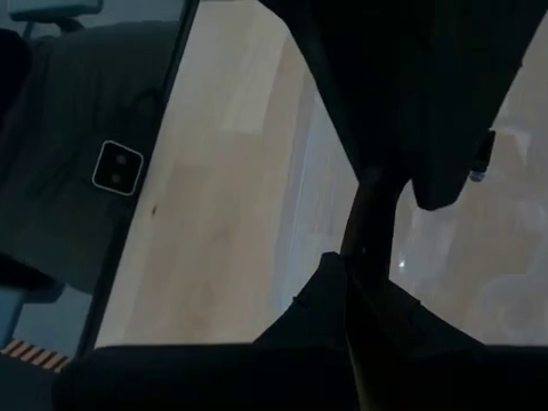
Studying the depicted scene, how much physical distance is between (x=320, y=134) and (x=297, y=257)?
0.102 m

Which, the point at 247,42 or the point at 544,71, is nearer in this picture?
the point at 544,71

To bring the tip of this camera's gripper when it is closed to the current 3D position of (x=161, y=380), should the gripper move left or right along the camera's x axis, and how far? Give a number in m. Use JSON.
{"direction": "left", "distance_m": 0.032}

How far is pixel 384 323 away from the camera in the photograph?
65 millimetres

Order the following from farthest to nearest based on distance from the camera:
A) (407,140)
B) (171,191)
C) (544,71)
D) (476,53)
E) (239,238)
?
(171,191) → (239,238) → (544,71) → (407,140) → (476,53)

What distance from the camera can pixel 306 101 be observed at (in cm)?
31.7

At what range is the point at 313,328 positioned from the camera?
0.064 metres

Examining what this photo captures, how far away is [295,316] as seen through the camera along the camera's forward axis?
6.8 centimetres

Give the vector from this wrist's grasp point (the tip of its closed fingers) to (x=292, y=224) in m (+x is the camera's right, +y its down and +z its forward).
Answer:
(-0.006, -0.004, 0.187)

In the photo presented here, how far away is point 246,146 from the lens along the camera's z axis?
33.5 cm

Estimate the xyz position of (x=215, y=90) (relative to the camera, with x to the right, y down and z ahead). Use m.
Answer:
(-0.056, -0.112, 0.369)

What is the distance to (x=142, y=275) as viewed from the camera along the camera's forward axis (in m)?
0.352

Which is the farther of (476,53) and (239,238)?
(239,238)

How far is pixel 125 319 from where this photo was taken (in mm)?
348

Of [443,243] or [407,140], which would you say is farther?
[443,243]

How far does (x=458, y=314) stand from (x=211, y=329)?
18.8 cm

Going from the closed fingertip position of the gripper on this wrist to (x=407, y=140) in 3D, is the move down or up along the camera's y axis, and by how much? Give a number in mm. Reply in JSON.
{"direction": "up", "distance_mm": 35}

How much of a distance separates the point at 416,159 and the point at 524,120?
201 millimetres

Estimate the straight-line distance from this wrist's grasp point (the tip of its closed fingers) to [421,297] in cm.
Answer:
15.8

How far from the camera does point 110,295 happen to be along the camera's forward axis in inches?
14.32

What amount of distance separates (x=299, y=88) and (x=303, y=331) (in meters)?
0.290

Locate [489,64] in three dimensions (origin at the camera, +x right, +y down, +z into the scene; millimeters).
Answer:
(43, -28, 70)

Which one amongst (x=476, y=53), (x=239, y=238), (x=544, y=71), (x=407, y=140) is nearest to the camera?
(x=476, y=53)

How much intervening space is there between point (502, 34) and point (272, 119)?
26.9 cm

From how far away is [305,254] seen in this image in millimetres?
284

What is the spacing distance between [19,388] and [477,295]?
798 mm

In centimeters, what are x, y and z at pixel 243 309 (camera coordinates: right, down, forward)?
(-2.3, 8.3, 29.6)
